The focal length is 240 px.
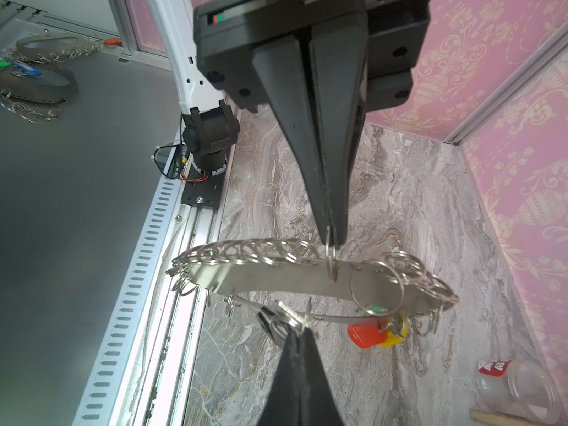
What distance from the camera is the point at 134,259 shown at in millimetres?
419

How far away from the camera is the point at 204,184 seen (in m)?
0.50

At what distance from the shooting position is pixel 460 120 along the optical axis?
75.4 cm

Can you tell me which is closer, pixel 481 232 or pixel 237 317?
pixel 237 317

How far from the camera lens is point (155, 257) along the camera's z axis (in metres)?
0.43

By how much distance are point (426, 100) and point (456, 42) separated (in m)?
0.16

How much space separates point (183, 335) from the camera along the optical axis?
1.271ft

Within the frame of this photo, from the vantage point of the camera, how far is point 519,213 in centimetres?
59.4

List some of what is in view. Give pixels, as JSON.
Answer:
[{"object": "keyring", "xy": [269, 278]}]

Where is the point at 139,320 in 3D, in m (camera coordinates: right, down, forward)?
(-0.219, 0.153, 0.383)

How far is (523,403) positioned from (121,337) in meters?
0.64

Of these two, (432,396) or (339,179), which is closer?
(339,179)

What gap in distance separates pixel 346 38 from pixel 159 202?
18.29 inches

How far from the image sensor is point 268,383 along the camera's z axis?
0.07m

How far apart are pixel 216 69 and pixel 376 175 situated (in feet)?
1.93

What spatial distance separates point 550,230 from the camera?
1.720 feet

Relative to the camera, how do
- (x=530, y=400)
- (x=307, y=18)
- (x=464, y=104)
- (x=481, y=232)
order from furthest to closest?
(x=464, y=104)
(x=481, y=232)
(x=530, y=400)
(x=307, y=18)

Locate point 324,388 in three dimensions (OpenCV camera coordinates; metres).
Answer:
(0.011, 0.045, 0.066)
